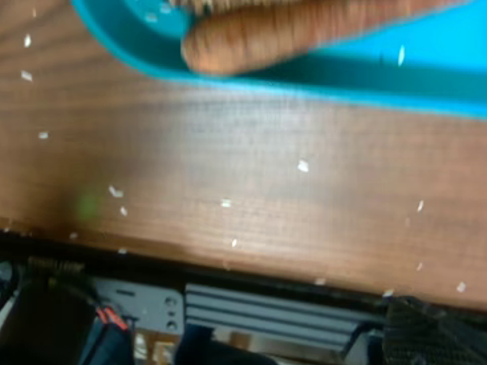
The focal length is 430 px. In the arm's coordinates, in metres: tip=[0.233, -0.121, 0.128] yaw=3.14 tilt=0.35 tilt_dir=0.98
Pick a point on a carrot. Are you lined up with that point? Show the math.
Carrot: at (240, 40)
Going straight down, the gripper lands at: (234, 62)
Gap right in the image ≈ 0.001 m
Gap up in the image ≈ 0.010 m
Image right, in the arm's axes = (cos(yaw), sin(yaw)) = (cos(3.14), sin(3.14)) = (-1.000, 0.002)
Image up, in the arm's axes = (-sin(yaw), cos(yaw)) = (-0.002, -1.000)
Move = gap right × image right + gap up × image up = 0.001 × (-1.000, 0.002) + 0.010 × (-0.002, -1.000) = (-0.001, -0.010) m
Goal = tip + move = (0.233, -0.121) + (-0.001, -0.010) = (0.232, -0.131) m
Length of the move = √((-0.001)² + (-0.010)²) = 0.010 m
Lined up (within 0.02 m)? 0.010 < 0.02, so yes
